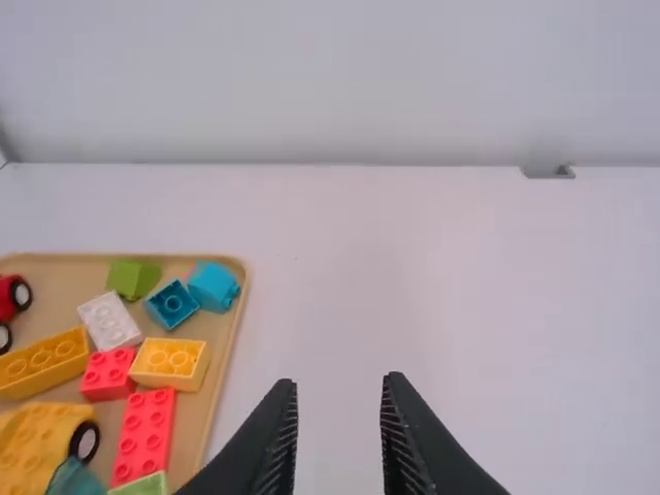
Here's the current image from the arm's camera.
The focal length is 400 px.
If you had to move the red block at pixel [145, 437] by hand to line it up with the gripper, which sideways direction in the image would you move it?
Right.
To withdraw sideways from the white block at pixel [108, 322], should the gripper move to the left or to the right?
Right.
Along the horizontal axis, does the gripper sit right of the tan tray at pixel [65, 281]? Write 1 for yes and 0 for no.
1
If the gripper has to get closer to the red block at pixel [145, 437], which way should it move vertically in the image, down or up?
Down.
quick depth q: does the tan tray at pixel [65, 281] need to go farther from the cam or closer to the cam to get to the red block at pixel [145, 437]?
Closer.
